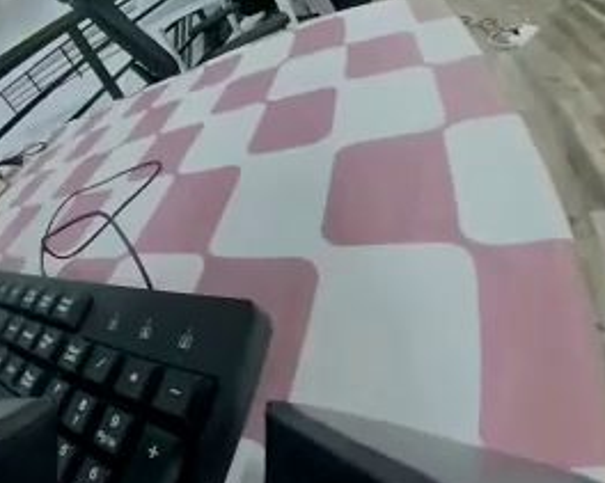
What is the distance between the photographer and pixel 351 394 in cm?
13.2

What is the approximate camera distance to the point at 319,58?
34.3 centimetres

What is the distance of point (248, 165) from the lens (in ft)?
0.81

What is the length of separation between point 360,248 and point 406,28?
10.76 inches

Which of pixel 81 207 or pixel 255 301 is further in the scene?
pixel 81 207

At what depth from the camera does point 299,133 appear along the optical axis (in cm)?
25.8

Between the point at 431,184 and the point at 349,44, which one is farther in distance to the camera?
the point at 349,44

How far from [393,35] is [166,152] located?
0.822 ft

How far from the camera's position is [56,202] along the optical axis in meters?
0.33

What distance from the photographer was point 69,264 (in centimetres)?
23.1

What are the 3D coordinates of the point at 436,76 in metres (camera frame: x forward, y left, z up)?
(0.257, -0.105, 0.118)

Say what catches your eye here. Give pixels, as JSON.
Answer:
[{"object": "keyboard", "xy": [51, 353]}]

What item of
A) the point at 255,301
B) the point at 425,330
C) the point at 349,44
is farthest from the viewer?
the point at 349,44

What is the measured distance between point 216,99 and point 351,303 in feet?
0.96

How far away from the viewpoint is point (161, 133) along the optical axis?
346 mm

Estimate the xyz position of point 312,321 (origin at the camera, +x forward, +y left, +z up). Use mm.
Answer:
(155, -5, -35)

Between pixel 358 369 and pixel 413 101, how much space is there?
187mm

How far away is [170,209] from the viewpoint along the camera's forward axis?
24.2 centimetres
